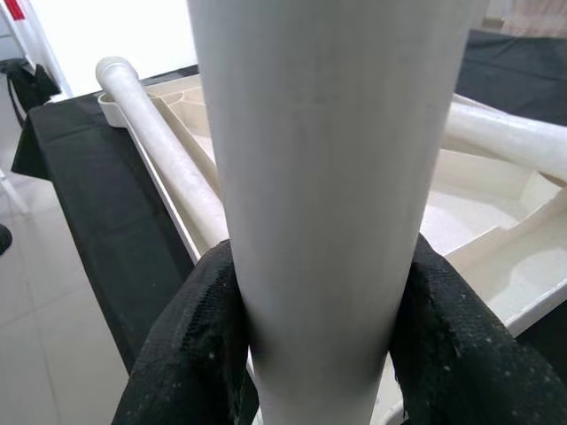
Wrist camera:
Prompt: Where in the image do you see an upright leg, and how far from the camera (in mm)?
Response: column 328, row 196, 52 mm

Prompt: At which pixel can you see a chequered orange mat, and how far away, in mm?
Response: There isn't a chequered orange mat in this view.

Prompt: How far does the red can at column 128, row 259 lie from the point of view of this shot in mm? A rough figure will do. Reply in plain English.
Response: This image doesn't seem to have a red can in it.

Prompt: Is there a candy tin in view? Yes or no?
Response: No

